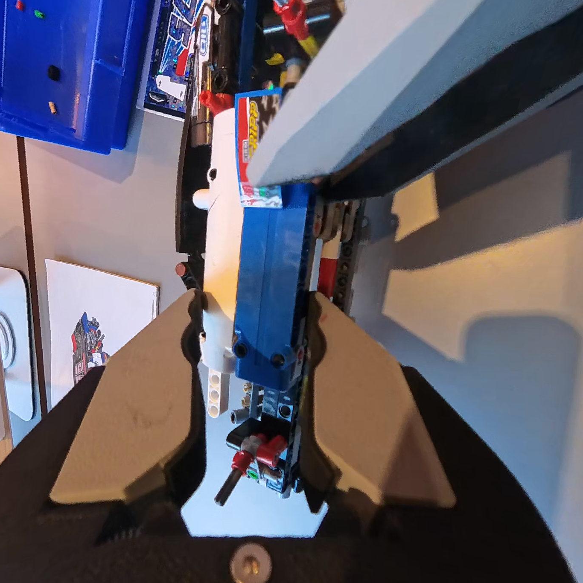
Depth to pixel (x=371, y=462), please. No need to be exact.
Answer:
7 centimeters
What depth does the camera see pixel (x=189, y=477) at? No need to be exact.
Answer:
7 centimeters
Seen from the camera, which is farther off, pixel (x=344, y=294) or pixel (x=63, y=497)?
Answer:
Pixel (x=344, y=294)
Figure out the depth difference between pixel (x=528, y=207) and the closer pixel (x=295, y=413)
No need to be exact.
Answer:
4 centimeters
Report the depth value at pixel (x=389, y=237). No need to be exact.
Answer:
22 centimeters
